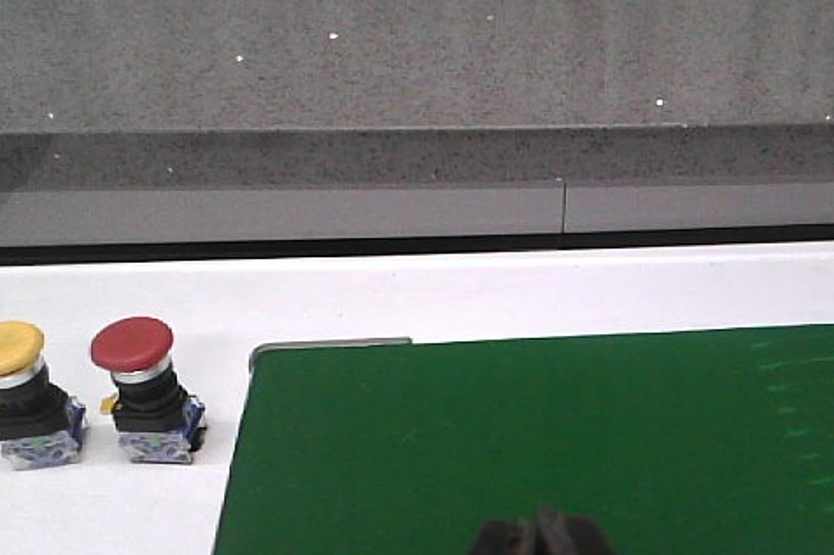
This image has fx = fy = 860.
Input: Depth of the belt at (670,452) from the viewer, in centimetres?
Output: 38.2 cm
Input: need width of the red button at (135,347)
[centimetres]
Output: 3.9 cm
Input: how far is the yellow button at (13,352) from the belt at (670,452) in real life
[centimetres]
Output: 31.6 cm
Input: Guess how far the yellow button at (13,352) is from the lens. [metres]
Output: 0.416 m
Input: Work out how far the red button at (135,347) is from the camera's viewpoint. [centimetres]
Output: 42.1 cm
